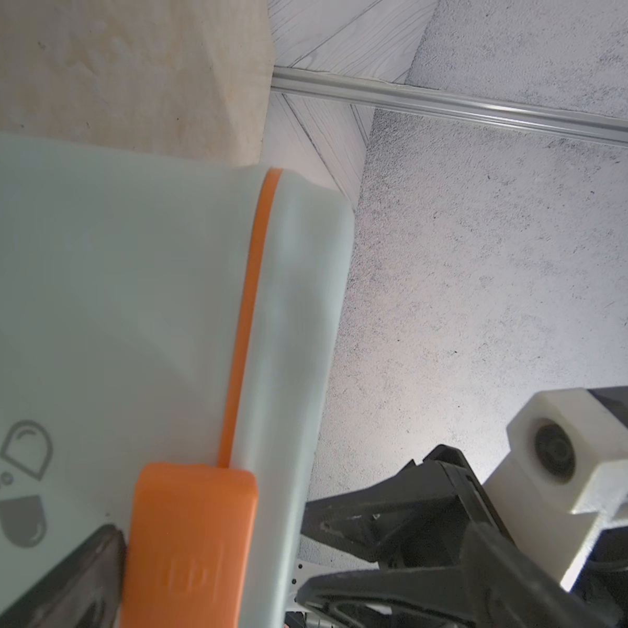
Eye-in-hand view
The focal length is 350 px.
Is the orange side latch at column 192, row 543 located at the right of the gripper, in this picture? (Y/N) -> N
